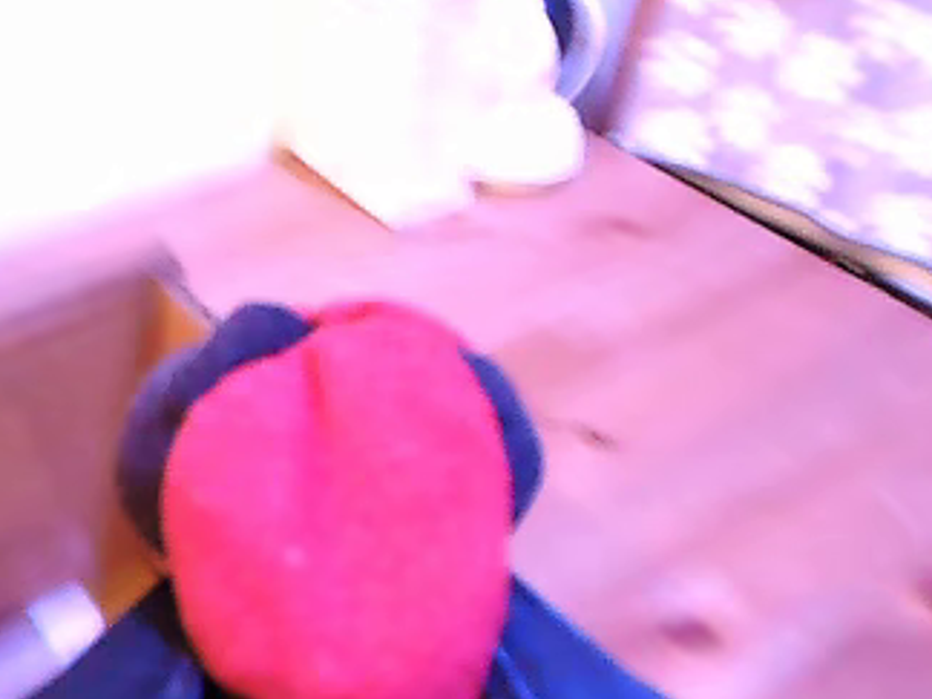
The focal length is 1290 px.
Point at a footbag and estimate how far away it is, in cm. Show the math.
Position in the image: (335, 516)
Endpoints: (162, 530), (513, 530)
Apparent size = 513 − 162 = 351 px
Real size ≈ 2.5 cm
Distance = focal length × real size / apparent size = 1290 × 2.5 / 351 = 9.2 cm
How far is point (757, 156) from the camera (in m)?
0.716
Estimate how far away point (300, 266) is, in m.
0.679
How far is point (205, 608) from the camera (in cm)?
9.0
